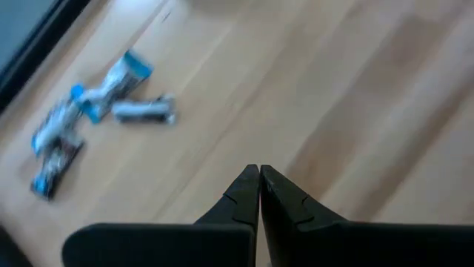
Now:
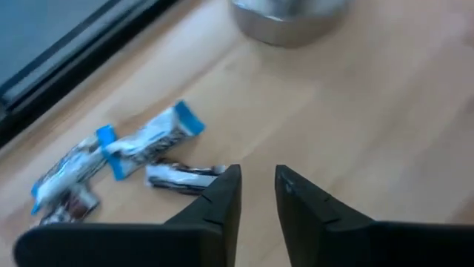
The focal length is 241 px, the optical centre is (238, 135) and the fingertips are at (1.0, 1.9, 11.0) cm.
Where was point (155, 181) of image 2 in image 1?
[120, 117]
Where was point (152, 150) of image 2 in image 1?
[112, 95]
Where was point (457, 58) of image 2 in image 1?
out of view
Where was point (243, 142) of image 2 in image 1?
[183, 73]
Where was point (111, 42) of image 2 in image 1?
[69, 9]
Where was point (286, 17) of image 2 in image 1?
out of view
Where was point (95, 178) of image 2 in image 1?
[78, 124]
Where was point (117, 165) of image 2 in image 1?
[90, 111]
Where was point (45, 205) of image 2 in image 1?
[42, 151]
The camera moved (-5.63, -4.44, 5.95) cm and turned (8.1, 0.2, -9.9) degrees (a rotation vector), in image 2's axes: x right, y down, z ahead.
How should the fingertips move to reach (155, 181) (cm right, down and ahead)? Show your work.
In image 1: (120, 117)
Lens distortion: small
Corrected for the turn = (120, 117) rotated by (-8.1, -0.2, 9.9) degrees = (122, 131)
Disparity in y = 131 − 181 = -50 px
Pixels from centre = 131 − 135 = -4 px
Depth = (focal length × move down − pixels from centre × move ahead) / disparity = (241 × (-4.44) − (-4) × 5.95) / (-50) = (-1070.04 − (-23.8)) / (-50) = -1046.24 / (-50) = 20.9 cm
Right of the camera = (x − centre x) × depth / focal length = (155 − 238) × 20.9 / 241 = -7.2 cm
Down from the camera = (y − centre y) × depth / focal length = (181 − 135) × 20.9 / 241 = 4.0 cm
From the fingertips = (right, down, depth) − fingertips = (-7.2, 4.0, 20.9) − (1.0, 1.9, 11.0) = (-8.2, 2.1, 9.9) cm
Between the fingers? no
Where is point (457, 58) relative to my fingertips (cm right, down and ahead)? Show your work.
In image 1: out of view, so can't triangulate
Depth ≈ 20.4 cm
Right of the camera ≈ 18.8 cm
Down from the camera ≈ -6.6 cm
From the fingertips = (right, down, depth) − fingertips = (18.8, -6.6, 20.4) − (1.0, 1.9, 11.0) = (17.8, -8.5, 9.4) cm
Between the fingers? no
